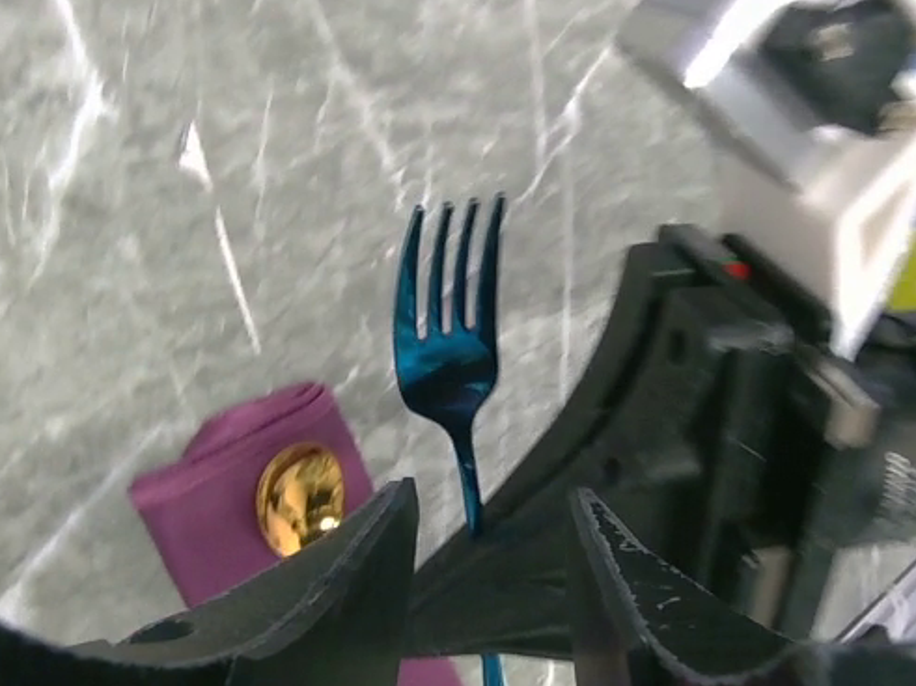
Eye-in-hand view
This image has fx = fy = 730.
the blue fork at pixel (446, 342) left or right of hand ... left
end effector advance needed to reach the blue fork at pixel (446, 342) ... 32 mm
